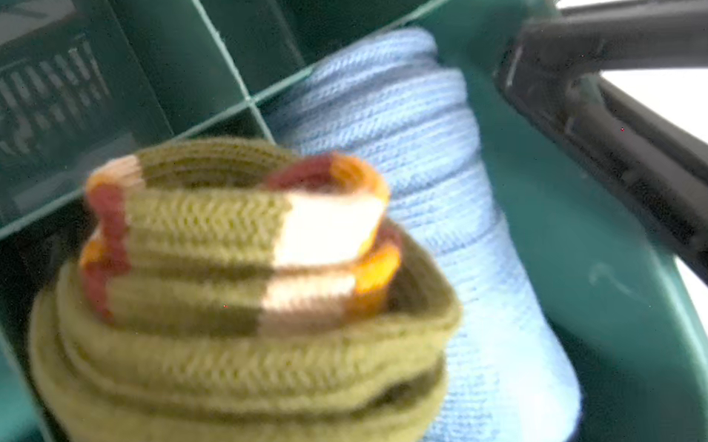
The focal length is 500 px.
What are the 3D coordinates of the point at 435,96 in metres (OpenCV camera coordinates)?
(0.016, -0.025, 0.113)

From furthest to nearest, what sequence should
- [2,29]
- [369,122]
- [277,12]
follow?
1. [277,12]
2. [2,29]
3. [369,122]

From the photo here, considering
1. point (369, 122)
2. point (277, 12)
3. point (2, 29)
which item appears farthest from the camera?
point (277, 12)

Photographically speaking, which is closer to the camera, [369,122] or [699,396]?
[369,122]

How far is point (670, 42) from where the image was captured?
3.98 inches

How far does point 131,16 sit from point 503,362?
5.20 inches

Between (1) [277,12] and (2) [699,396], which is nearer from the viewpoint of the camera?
(2) [699,396]

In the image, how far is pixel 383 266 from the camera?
6.7cm

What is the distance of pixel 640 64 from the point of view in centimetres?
10.5

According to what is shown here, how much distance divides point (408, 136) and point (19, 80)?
0.397 ft

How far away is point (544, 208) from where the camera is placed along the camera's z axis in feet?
0.48

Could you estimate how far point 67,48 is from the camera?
0.14 metres

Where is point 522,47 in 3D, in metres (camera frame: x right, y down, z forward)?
(0.034, -0.035, 0.117)

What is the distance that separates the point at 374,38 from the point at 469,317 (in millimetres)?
60

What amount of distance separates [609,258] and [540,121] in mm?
41

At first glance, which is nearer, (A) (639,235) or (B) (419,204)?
(B) (419,204)

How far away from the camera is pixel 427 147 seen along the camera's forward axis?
11.2cm

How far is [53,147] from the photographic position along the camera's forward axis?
141 mm

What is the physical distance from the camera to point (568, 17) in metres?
0.11

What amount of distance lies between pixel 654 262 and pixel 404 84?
0.07m

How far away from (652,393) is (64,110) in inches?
6.94

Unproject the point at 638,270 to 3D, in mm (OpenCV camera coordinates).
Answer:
(63, 10, 138)

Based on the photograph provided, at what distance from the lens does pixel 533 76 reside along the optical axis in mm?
119
